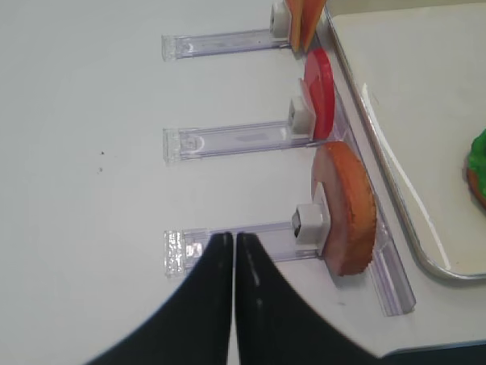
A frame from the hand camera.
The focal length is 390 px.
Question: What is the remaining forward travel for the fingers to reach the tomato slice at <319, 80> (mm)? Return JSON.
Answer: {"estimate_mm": 237}

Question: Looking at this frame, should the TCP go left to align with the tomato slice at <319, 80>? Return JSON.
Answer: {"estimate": false}

